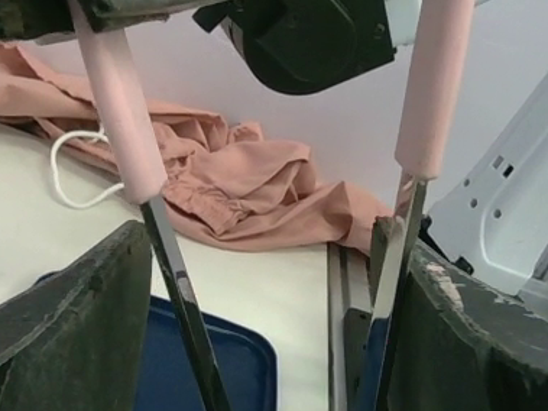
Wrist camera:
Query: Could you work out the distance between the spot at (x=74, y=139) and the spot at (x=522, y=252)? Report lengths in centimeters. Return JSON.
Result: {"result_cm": 42.0}
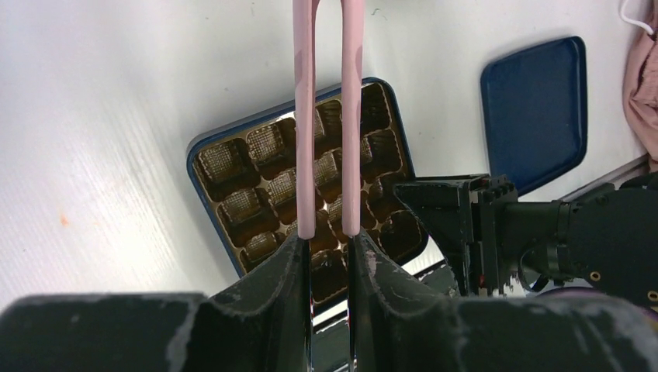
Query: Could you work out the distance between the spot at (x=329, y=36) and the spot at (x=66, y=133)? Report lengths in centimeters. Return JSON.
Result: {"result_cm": 23.4}
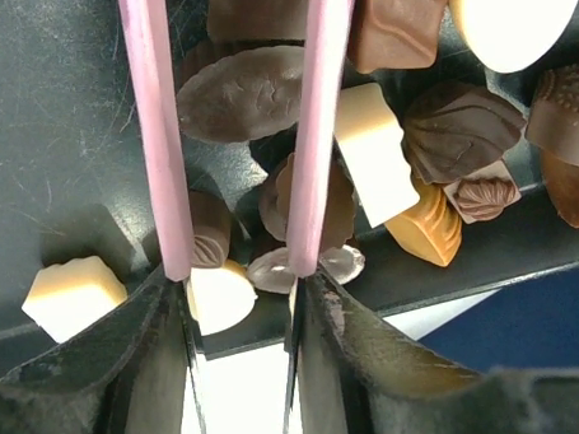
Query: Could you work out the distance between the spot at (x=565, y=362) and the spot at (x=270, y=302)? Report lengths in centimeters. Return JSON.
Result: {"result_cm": 10.8}
